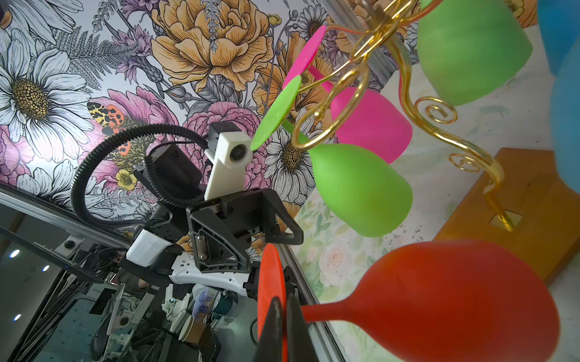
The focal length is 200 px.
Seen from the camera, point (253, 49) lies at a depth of 65.6 cm.
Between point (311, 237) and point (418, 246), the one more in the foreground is point (418, 246).
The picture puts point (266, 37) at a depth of 65.7 cm.
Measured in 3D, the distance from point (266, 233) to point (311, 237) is 39.1 cm.
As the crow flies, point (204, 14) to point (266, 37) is 18.8 cm.
